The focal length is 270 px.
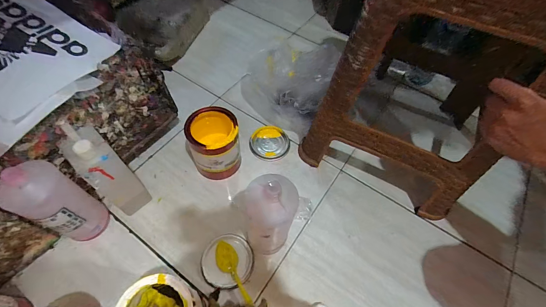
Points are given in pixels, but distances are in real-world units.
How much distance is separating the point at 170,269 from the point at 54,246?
0.789 feet

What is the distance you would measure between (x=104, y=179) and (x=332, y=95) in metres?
0.437

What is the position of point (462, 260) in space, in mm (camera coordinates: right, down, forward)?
(403, 228, 584)

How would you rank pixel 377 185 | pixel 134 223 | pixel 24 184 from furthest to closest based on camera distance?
pixel 377 185 > pixel 134 223 > pixel 24 184

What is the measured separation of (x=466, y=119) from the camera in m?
0.720

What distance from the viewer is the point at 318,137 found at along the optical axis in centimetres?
62.7

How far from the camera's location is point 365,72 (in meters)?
0.444

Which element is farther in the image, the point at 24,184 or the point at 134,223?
the point at 134,223

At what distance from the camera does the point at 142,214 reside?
597mm

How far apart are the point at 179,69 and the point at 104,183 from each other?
47.4 centimetres

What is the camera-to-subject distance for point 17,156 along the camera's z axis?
1.417ft

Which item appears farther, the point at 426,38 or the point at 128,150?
the point at 426,38

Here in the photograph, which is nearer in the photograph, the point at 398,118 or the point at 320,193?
the point at 320,193

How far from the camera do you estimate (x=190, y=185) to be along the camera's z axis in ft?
2.081

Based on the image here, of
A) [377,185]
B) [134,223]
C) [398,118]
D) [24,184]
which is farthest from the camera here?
[398,118]

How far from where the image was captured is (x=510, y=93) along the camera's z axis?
368 millimetres

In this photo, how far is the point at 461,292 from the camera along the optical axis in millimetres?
565

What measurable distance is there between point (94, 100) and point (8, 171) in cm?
16.6

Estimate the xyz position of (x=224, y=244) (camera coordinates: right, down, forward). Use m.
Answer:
(-0.097, 0.184, 0.551)

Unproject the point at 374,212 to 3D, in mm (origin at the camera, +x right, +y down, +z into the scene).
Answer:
(228, 133, 615)

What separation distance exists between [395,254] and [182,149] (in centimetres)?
55.0

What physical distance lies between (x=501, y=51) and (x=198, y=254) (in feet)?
2.471

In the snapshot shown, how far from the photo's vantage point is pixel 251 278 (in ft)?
1.756
